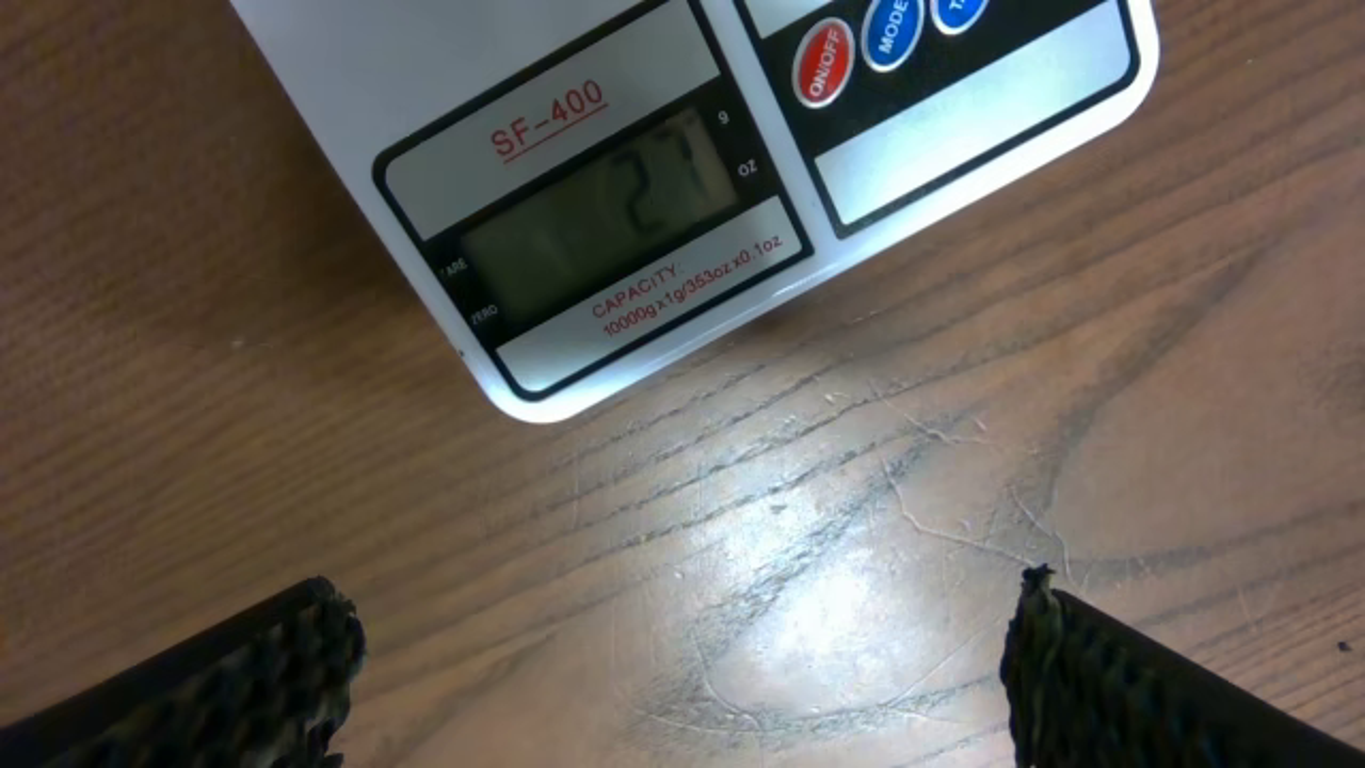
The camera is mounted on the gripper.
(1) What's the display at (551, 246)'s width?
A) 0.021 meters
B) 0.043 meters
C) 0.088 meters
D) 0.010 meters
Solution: A
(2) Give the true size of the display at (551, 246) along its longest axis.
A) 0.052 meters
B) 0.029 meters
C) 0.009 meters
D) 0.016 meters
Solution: A
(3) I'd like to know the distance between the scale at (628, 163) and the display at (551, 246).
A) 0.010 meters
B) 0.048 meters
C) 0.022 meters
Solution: C
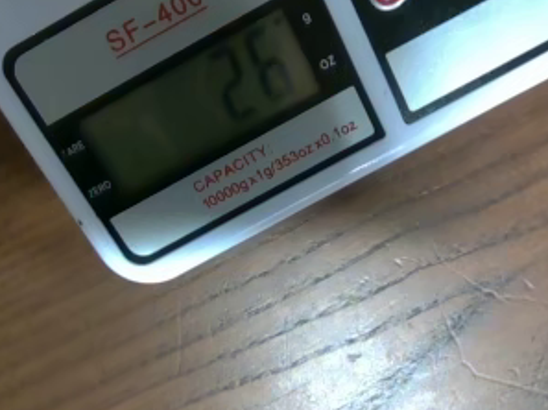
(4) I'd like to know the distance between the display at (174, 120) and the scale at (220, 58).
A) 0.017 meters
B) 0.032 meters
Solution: A
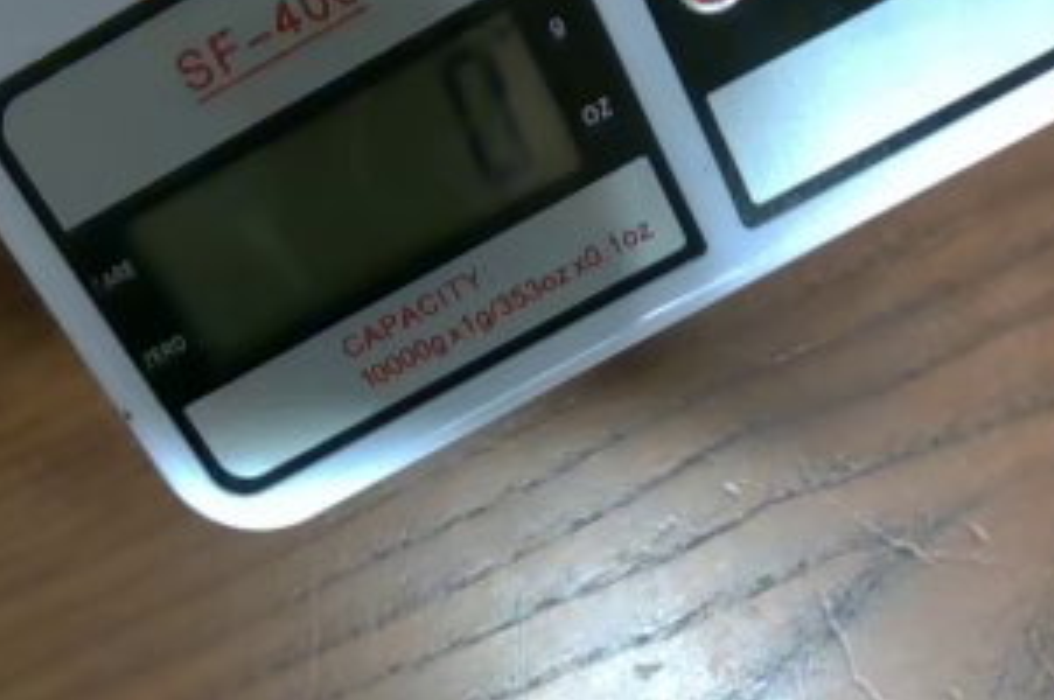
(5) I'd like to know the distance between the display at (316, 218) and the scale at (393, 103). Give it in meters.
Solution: 0.016 meters
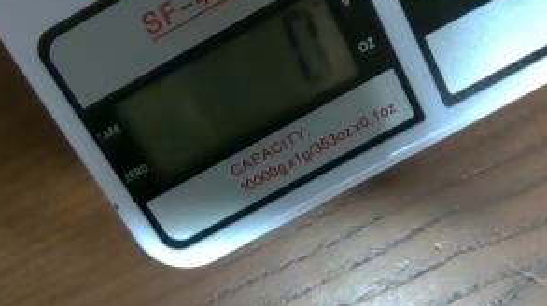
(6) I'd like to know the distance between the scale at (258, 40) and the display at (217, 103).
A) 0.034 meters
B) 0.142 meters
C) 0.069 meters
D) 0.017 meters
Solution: D
